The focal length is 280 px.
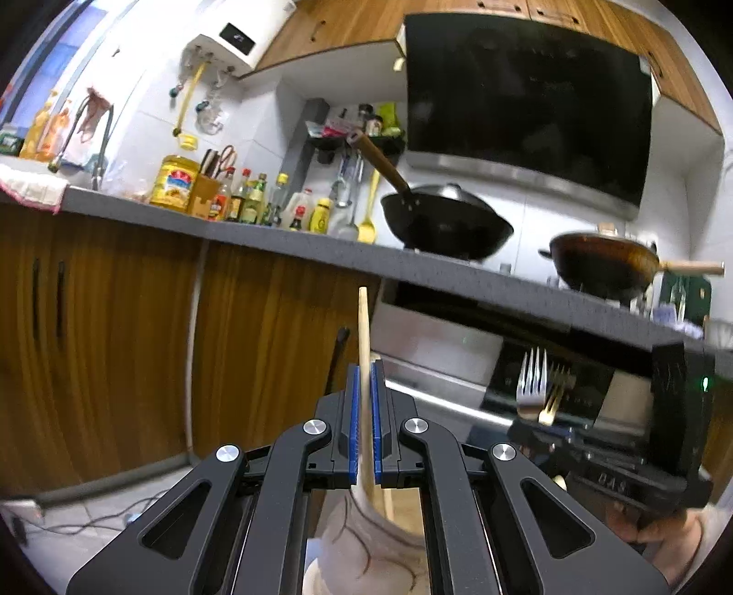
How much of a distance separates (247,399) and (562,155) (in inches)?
44.99

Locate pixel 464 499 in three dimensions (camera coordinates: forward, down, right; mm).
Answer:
(51, 46, 23)

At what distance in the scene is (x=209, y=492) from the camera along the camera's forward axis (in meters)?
0.050

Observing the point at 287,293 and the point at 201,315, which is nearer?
the point at 287,293

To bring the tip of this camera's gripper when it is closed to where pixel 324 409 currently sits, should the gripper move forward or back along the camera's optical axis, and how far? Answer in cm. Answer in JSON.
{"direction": "back", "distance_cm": 3.8}

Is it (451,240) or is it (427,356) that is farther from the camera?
(451,240)

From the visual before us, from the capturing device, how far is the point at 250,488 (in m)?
0.063

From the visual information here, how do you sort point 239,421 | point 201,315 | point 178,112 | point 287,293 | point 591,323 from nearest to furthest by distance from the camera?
point 591,323 < point 287,293 < point 239,421 < point 201,315 < point 178,112

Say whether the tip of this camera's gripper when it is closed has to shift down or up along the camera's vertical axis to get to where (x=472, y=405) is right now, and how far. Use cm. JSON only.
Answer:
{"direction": "down", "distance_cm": 11.5}

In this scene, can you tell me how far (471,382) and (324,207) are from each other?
916 millimetres

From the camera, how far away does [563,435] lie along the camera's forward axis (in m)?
0.148

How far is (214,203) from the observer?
0.865 metres

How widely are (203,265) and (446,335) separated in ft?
1.926

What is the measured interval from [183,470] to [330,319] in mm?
762

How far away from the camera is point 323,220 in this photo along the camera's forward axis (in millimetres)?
1089

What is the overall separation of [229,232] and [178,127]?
2.597 feet

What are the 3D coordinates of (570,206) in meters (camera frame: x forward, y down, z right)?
(0.764, -0.339, 0.717)

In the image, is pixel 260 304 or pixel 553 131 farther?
pixel 553 131

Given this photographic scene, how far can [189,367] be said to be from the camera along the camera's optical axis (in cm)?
64.4

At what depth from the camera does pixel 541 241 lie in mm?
809

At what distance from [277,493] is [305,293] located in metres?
0.446

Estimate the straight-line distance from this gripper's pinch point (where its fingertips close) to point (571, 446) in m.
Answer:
0.147

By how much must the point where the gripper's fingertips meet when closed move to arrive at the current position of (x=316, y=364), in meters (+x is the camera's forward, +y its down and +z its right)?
(0.347, 0.072, -0.087)

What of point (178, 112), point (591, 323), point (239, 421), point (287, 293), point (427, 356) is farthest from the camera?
point (178, 112)

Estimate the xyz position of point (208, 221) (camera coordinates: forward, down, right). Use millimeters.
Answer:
(577, -194, -377)

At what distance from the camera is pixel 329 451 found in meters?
0.075

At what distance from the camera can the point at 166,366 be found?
0.578m
